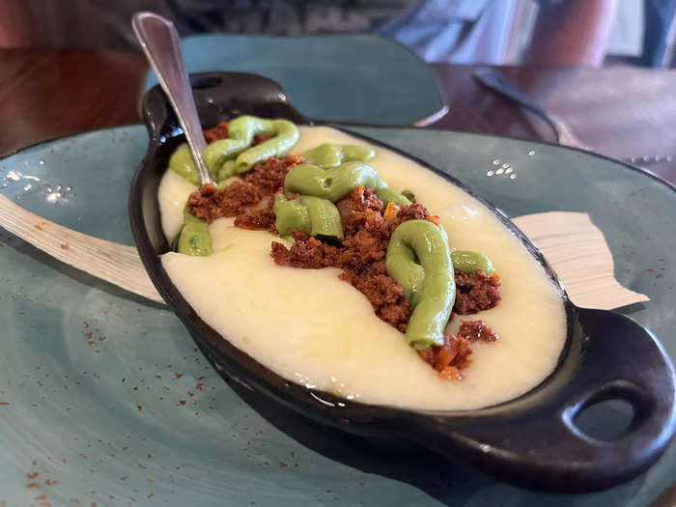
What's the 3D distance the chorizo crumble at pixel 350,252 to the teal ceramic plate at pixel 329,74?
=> 22.5 cm
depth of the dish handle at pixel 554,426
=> 18.7 cm
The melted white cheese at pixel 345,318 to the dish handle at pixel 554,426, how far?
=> 6.6 cm
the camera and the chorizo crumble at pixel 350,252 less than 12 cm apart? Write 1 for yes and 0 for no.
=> 0
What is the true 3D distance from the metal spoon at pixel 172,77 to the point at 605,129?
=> 24.4 cm
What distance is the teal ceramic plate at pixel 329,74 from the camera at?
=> 44.8 cm
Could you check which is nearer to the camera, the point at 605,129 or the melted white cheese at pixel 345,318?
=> the melted white cheese at pixel 345,318
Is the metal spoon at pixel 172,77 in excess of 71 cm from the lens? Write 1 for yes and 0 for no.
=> 0
